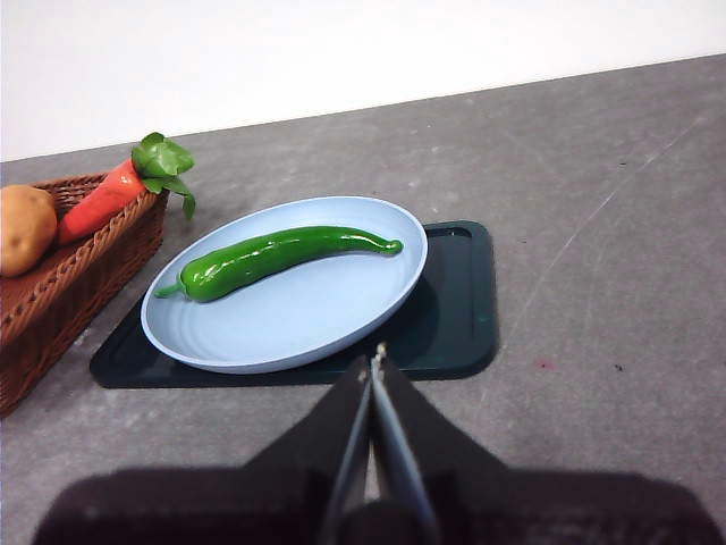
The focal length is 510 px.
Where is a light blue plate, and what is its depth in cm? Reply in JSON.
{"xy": [301, 315], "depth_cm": 34.7}
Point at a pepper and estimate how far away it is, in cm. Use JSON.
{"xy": [233, 267], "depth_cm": 37.1}
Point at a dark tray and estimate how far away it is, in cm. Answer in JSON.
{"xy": [439, 335], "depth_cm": 30.9}
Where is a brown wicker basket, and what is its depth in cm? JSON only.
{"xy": [51, 301], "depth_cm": 32.6}
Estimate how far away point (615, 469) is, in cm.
22.3
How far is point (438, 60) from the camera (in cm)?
68.2
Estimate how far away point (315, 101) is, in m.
0.737
